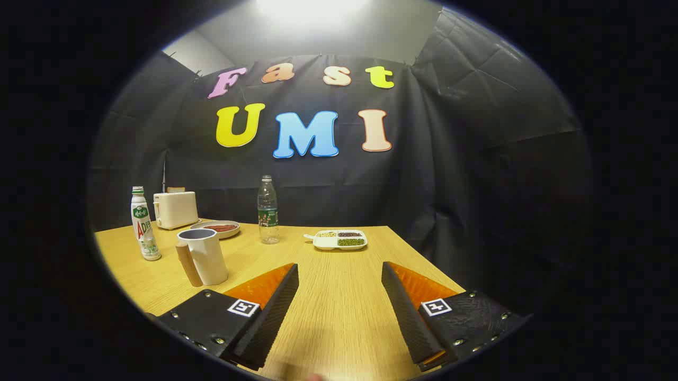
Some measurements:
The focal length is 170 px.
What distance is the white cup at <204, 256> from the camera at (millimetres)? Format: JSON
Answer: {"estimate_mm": 190}
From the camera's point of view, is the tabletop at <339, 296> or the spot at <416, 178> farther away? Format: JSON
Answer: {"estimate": "spot at <416, 178>"}
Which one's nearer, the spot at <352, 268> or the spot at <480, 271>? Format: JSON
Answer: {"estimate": "spot at <352, 268>"}
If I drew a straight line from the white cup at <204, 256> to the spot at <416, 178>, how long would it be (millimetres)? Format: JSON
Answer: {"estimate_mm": 862}
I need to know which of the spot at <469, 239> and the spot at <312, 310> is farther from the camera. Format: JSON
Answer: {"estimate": "spot at <469, 239>"}
